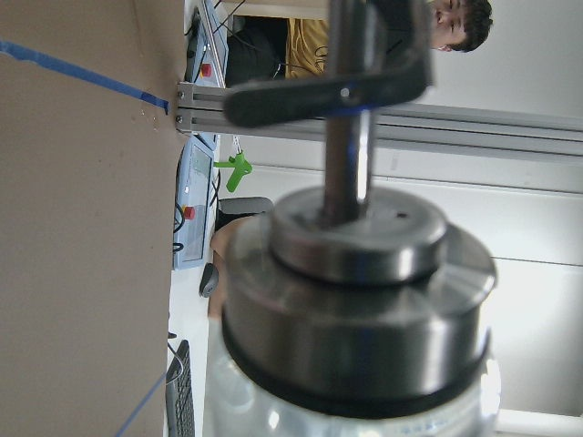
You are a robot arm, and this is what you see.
**Question:** Distance of pixel (24, 233) from camera < 20 centimetres? Return a boolean.
**Answer:** false

**Question:** What's the distance to pixel (464, 261) from the camera position? Write numbers in words.
**Answer:** eighteen centimetres

**Question:** Work out how far pixel (266, 91) is from pixel (202, 252). Write numbers in words.
**Answer:** ninety-nine centimetres

**Question:** Is pixel (202, 252) nearer to the point the photo was taken from than pixel (266, 91)? Return a boolean.
**Answer:** false

